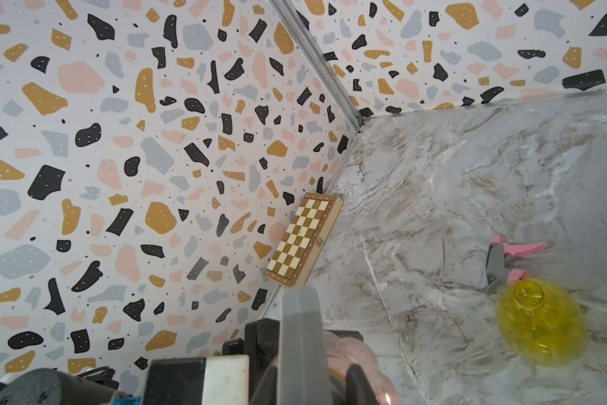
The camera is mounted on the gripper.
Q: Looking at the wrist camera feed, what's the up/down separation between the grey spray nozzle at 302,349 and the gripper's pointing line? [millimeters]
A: up: 19
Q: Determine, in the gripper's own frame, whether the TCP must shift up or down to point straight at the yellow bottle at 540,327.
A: down
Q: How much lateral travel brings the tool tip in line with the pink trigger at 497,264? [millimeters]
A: right: 276
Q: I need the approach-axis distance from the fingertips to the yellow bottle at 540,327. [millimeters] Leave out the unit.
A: 164
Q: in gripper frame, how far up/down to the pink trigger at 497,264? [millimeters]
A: down: 171
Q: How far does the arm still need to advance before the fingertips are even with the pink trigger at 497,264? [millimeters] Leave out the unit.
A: 305
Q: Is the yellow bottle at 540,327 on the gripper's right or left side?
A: right
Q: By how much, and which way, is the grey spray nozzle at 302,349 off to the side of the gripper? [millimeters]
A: left: 4
